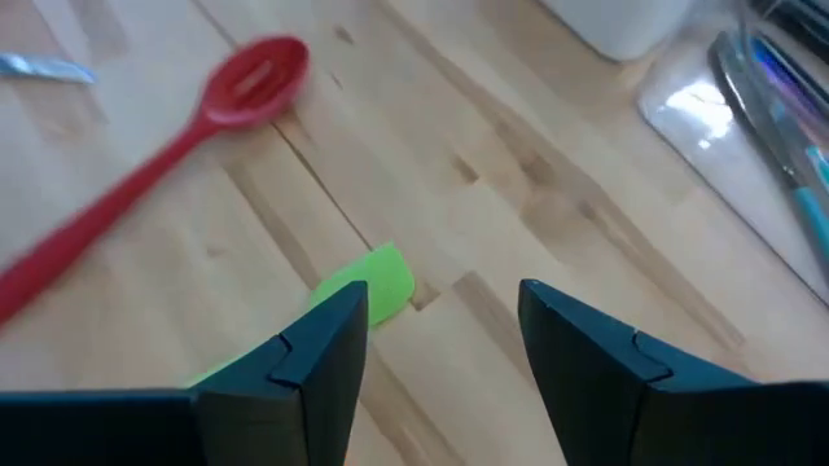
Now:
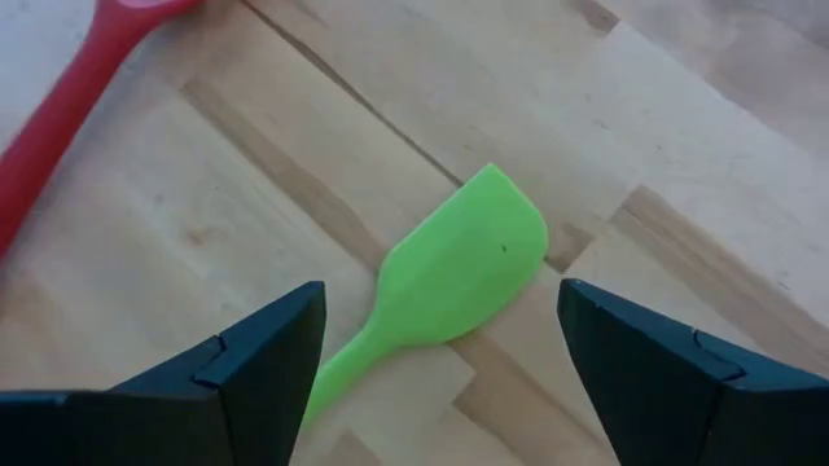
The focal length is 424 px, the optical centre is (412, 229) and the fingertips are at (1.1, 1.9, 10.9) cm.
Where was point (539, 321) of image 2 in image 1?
[407, 339]
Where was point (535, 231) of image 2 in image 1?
[407, 283]
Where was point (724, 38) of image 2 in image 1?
[535, 199]
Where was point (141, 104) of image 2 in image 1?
[200, 171]
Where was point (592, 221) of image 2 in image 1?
[441, 284]
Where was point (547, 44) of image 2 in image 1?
[436, 183]
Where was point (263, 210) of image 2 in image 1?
[256, 244]
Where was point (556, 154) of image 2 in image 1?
[428, 244]
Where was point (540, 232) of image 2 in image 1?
[410, 284]
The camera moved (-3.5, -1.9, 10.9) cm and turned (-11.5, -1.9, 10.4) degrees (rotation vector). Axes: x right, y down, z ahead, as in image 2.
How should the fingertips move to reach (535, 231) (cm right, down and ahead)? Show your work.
Same point in image 1: (407, 283)
Lens distortion: small
With the camera's turn undone = (407, 283) rotated by (11.5, 1.9, -10.4) degrees = (423, 197)
Shift in x = 423 − 535 = -112 px
Pixels from centre = 423 − 412 = 11 px
Depth = (focal length × move right − pixels from centre × move ahead) / shift = (424 × (-3.5) − 11 × 10.9) / (-112) = (-1484 − 119.9) / (-112) = -1603.9 / (-112) = 14.3 cm
Right of the camera = (x − centre x) × depth / focal length = (535 − 412) × 14.3 / 424 = 4.1 cm
Down from the camera = (y − centre y) × depth / focal length = (231 − 229) × 14.3 / 424 = 0.1 cm
From the fingertips = (right, down, depth) − fingertips = (4.1, 0.1, 14.3) − (1.1, 1.9, 10.9) = (3.0, -1.8, 3.4) cm
Between the fingers? no
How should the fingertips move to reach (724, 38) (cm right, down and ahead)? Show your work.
Same point in image 1: (535, 199)
Lens distortion: small
With the camera's turn undone = (535, 199) rotated by (11.5, 1.9, -10.4) degrees = (540, 86)
Shift in x = 540 − 724 = -184 px
Pixels from centre = 540 − 412 = 128 px
Depth = (focal length × move right − pixels from centre × move ahead) / shift = (424 × (-3.5) − 128 × 10.9) / (-184) = (-1484 − 1395.2) / (-184) = -2879.2 / (-184) = 15.6 cm
Right of the camera ≈ 11.7 cm
Down from the camera ≈ -7.2 cm
From the fingertips = (right, down, depth) − fingertips = (11.7, -7.2, 15.6) − (1.1, 1.9, 10.9) = (10.6, -9.1, 4.7) cm
Between the fingers? no
